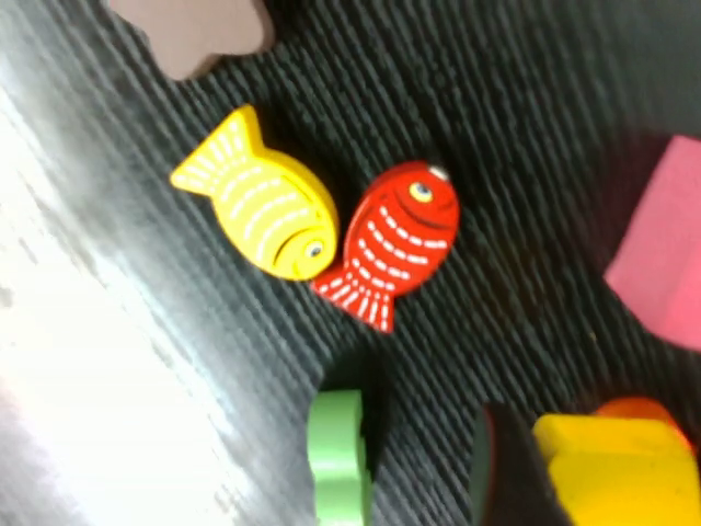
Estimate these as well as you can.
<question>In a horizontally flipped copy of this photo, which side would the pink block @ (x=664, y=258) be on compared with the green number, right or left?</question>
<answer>Left</answer>
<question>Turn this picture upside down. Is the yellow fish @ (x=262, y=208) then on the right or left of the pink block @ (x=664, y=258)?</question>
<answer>Right</answer>
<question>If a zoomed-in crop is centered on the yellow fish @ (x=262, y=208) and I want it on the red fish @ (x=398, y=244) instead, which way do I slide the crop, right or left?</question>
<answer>Right</answer>
